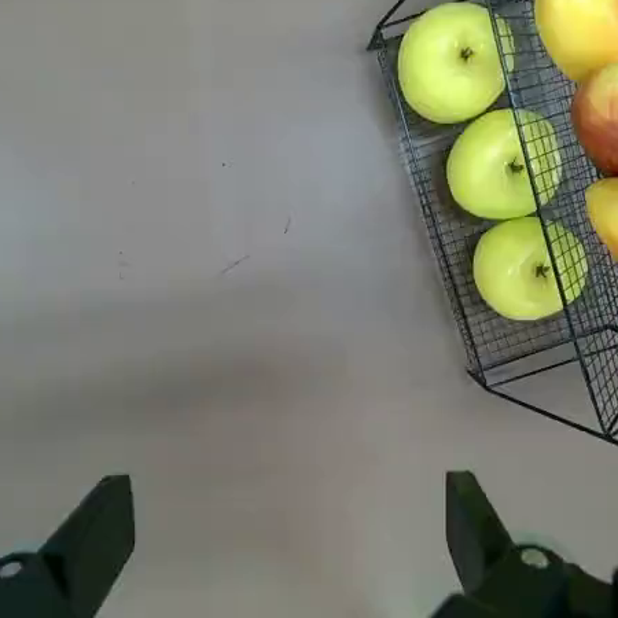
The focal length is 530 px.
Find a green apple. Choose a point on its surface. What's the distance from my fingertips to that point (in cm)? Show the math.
Where the fingertips would meet: pixel (294, 477), depth ≈ 15.6 cm
Green apple: pixel (451, 76), depth ≈ 48.8 cm
Forward = object depth − fingertip depth = 48.8 − 15.6 = 33.2 cm
Right of the fingertips ≈ 12.6 cm
Down from the fingertips ≈ -25.3 cm
Total distance = √(forward² + right² + down²) = √(33.2² + 12.6² + (-25.3)²) = 43.6 cm
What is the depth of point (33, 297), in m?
0.602
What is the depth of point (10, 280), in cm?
59.9
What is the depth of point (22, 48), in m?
0.569
